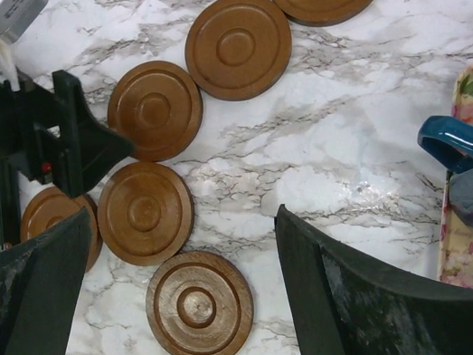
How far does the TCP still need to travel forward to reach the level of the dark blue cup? 7.2 centimeters
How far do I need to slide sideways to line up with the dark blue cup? 16.3 centimeters to the right
